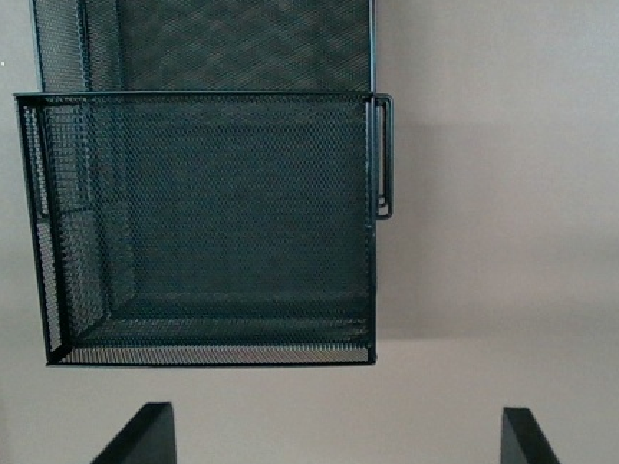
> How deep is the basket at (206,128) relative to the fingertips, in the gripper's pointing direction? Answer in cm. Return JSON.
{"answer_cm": 37.5}
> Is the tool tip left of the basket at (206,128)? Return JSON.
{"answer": false}
